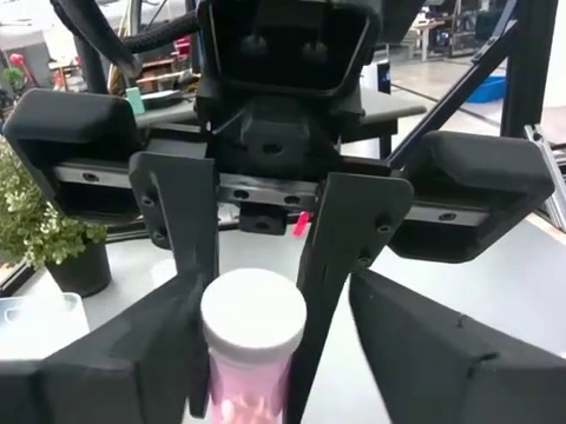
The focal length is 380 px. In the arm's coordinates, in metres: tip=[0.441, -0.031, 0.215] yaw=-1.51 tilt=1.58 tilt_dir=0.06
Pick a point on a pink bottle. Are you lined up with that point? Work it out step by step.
Pink bottle: at (250, 345)
Spot straight below the gripper: (287, 342)
Error right in the picture ≈ -0.009 m
Error up in the picture ≈ -0.028 m
Picture right, in the arm's axes = (cos(yaw), sin(yaw)) = (cos(-1.51), sin(-1.51)) = (0.061, -0.998)
Picture up, in the arm's axes = (-sin(yaw), cos(yaw)) = (0.998, 0.061)
Move = error right · picture right + error up · picture up = -0.009 · (0.061, -0.998) + (-0.028) · (0.998, 0.061) = (-0.028, 0.007) m
Target = tip + move = (0.441, -0.031) + (-0.028, 0.007) = (0.413, -0.024) m
Distance to move = √((-0.028)² + 0.007²) = 0.029 m
Lined up (within 0.02 m)? 0.029 ≥ 0.02, so no
